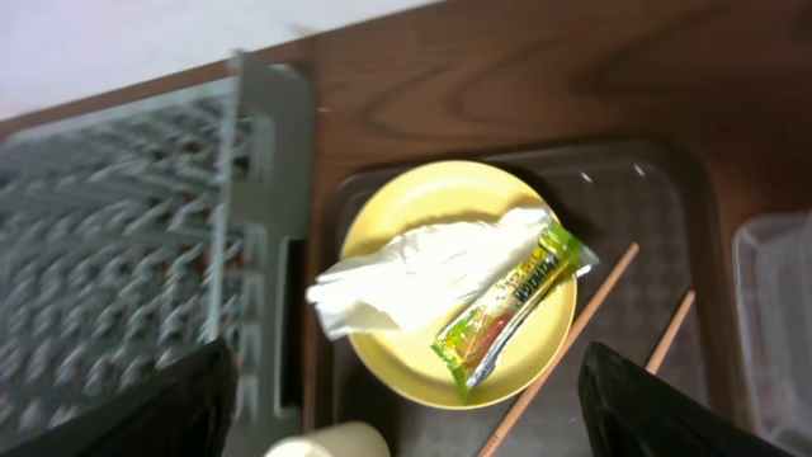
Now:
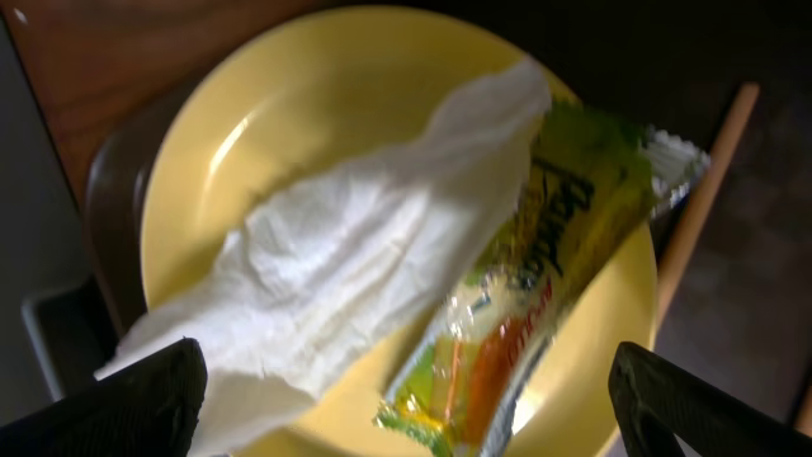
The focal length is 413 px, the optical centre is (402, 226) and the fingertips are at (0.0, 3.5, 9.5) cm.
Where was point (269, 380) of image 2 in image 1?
[382, 313]
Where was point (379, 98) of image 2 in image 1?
[483, 200]
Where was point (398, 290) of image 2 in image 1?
[464, 286]
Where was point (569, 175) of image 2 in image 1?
[550, 253]
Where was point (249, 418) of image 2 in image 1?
[368, 326]
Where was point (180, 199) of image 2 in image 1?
[372, 216]
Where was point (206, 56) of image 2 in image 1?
[406, 157]
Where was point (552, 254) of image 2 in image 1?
[536, 286]
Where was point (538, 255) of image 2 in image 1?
[530, 285]
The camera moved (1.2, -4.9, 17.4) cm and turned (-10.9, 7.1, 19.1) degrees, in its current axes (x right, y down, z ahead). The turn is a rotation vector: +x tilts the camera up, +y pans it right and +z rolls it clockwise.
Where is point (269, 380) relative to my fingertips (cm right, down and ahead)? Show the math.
In image 1: (382, 313)
Lens distortion: small
Corrected for the turn = (382, 313) rotated by (10.9, -7.1, -19.1) degrees = (348, 245)
Shift in y = 245 - 380 = -135 px
Pixels from centre = 245 - 226 = 19 px
Depth = (focal length * move down - pixels from centre * move ahead) / shift = (413 * (-4.9) - 19 * 17.4) / (-135) = (-2023.7 - 330.6) / (-135) = -2354.3 / (-135) = 17.4 cm
Right of the camera = (x - centre x) * depth / focal length = (269 - 402) * 17.4 / 413 = -5.6 cm
Down from the camera = (y - centre y) * depth / focal length = (380 - 226) * 17.4 / 413 = 6.5 cm
Offset = (right, down, depth) - fingertips = (-5.6, 6.5, 17.4) - (0.0, 3.5, 9.5) = (-5.6, 3.0, 7.9) cm
Is that point where the fingertips would close? no
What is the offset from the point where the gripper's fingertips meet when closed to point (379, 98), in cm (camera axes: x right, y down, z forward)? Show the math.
In image 1: (483, 200)
Lens distortion: small
Corrected for the turn = (483, 200) rotated by (10.9, -7.1, -19.1) degrees = (407, 104)
Shift in x = 407 - 379 = 28 px
Pixels from centre = 407 - 402 = 5 px
Depth = (focal length * move right - pixels from centre * move ahead) / shift = (413 * 1.2 - 5 * 17.4) / 28 = (495.6 - 87) / 28 = 408.6 / 28 = 14.6 cm
Right of the camera = (x - centre x) * depth / focal length = (379 - 402) * 14.6 / 413 = -0.8 cm
Down from the camera = (y - centre y) * depth / focal length = (98 - 226) * 14.6 / 413 = -4.5 cm
Offset = (right, down, depth) - fingertips = (-0.8, -4.5, 14.6) - (0.0, 3.5, 9.5) = (-0.8, -8.0, 5.1) cm
Is that point where the fingertips would close? no
